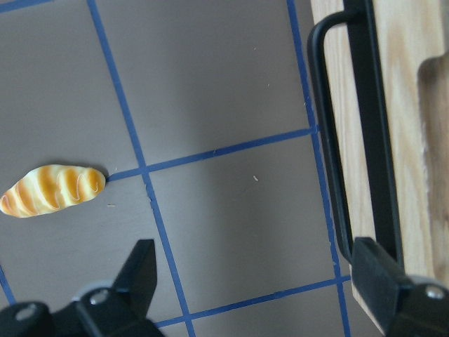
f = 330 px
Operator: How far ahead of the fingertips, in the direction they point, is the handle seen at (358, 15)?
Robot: The forward distance from the fingertips along the approach axis to the handle seen at (358, 15) is 8.8 cm.
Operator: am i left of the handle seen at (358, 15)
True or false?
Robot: True.
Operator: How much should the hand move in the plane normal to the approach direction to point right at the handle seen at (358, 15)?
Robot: The alignment correction needed for the handle seen at (358, 15) in the end effector's frame is 7.2 cm to the right and 12.5 cm up.
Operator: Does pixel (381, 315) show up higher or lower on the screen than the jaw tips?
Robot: Pixel (381, 315) is lower in the picture.
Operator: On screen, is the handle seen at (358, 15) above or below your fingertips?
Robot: The handle seen at (358, 15) appears above the fingertips in the frame.
